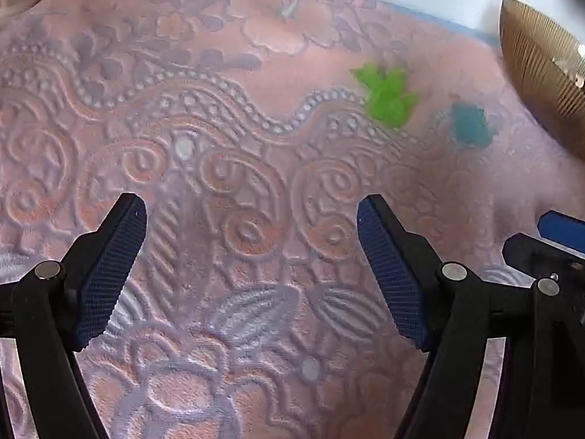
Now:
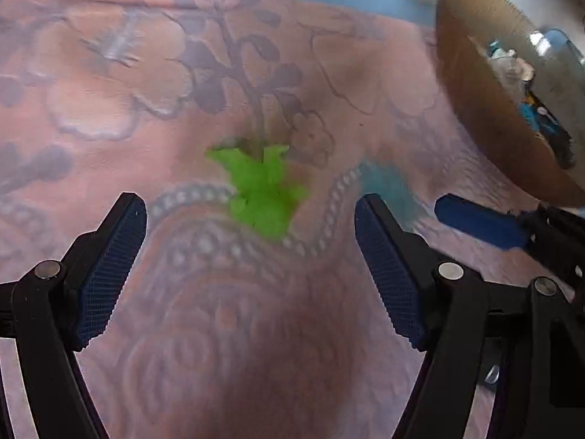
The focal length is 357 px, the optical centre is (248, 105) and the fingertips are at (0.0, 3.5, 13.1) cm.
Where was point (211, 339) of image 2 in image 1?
[356, 177]
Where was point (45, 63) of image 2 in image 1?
[239, 11]
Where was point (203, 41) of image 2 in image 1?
[343, 17]
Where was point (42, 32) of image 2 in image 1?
out of view
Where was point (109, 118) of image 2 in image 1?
[287, 43]
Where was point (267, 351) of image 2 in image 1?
[395, 195]
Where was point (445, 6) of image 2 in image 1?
[507, 21]
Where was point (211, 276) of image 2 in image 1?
[355, 141]
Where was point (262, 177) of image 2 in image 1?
[387, 90]
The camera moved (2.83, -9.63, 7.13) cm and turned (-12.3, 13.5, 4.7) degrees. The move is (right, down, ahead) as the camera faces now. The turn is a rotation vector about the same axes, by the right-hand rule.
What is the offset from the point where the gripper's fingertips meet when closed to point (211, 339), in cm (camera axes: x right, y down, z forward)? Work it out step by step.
In image 1: (356, 177)
Lens distortion: too large to triangulate
Depth by eye ≈ 11.6 cm
Right of the camera ≈ -1.4 cm
Down from the camera ≈ 9.0 cm
Offset = (right, down, depth) − fingertips = (-1.4, 9.0, 11.6) − (0.0, 3.5, 13.1) = (-1.4, 5.5, -1.5) cm
Would closing now pinch that exact spot? no
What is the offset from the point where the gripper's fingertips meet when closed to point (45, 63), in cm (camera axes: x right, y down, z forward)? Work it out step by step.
In image 1: (239, 11)
Lens distortion: large, but it mostly cancels out here
With the camera's turn undone = (239, 11) rotated by (12.3, -13.5, -4.7) degrees = (136, -78)
Disparity in y = -78 − 63 = -141 px
Pixels from centre = -78 − 105 = -183 px
Depth = (focal length × move down − pixels from centre × move ahead) / disparity = (357 × (-9.63) − (-183) × 7.13) / (-141) = (-3437.91 − (-1304.79)) / (-141) = -2133.12 / (-141) = 15.1 cm
Right of the camera ≈ -9.7 cm
Down from the camera ≈ -2.0 cm
Offset = (right, down, depth) − fingertips = (-9.7, -2.0, 15.1) − (0.0, 3.5, 13.1) = (-9.7, -5.5, 2.0) cm
Would closing now pinch that exact spot? no
